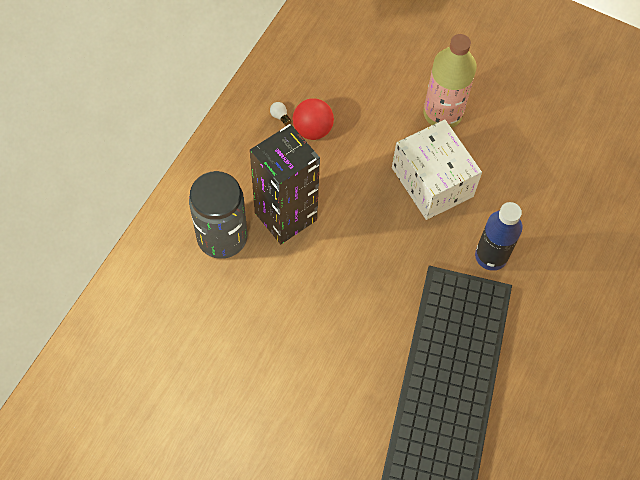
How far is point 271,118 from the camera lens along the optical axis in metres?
1.62

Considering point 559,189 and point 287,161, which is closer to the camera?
point 287,161

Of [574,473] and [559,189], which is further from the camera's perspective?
[559,189]

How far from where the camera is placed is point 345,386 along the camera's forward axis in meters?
1.43

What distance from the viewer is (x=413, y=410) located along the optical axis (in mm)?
1395

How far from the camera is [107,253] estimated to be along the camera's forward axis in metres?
2.17

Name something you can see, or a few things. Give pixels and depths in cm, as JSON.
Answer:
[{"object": "box", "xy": [285, 183], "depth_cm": 135.3}]

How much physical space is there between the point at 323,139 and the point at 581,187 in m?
0.42

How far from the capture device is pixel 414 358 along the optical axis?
4.695ft

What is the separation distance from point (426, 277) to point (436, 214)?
4.53 inches

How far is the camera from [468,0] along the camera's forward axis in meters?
1.73

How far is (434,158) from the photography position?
149.8 cm

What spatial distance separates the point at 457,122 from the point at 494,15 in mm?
242

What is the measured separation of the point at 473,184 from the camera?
59.69 inches

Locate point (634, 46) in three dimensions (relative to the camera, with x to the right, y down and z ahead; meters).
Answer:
(0.547, -0.336, 1.698)

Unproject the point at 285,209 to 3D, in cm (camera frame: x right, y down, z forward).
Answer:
(-5.0, -4.4, 142.4)

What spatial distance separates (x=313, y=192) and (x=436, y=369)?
1.035 ft

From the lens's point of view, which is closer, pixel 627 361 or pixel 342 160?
pixel 627 361
